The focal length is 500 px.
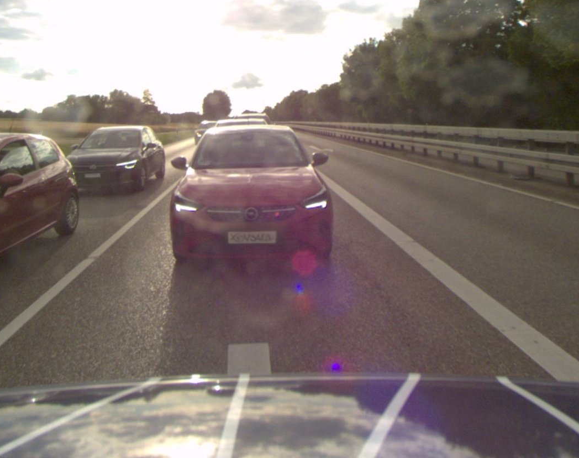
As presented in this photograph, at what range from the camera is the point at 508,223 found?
791 cm

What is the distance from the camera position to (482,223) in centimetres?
792

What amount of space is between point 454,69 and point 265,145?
3562 centimetres

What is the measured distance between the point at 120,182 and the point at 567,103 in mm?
26937

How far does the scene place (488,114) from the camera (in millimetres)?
39098

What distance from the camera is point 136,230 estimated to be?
775cm

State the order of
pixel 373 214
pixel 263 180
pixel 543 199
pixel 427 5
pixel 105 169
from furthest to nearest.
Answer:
pixel 427 5 → pixel 105 169 → pixel 543 199 → pixel 373 214 → pixel 263 180

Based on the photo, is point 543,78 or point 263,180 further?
point 543,78

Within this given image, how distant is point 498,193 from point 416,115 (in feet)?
155

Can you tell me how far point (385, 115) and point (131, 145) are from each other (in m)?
59.1

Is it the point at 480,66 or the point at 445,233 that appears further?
the point at 480,66

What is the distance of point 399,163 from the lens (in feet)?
56.2

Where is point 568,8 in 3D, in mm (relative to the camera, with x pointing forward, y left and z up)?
(22624, -12640, 10079)

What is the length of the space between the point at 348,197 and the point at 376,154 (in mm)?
10630

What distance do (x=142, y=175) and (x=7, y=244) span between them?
604 cm

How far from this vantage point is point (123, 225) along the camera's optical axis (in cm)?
809

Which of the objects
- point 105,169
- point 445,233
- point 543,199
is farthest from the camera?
point 105,169

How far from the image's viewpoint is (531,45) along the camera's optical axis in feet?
96.2

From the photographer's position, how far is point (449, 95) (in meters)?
45.0

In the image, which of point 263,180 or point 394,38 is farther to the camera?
point 394,38

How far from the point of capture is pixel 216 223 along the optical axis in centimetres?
477

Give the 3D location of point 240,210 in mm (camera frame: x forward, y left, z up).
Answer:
(4872, 498, 190)

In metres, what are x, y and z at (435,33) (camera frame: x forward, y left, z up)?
(42.43, -12.49, 16.85)
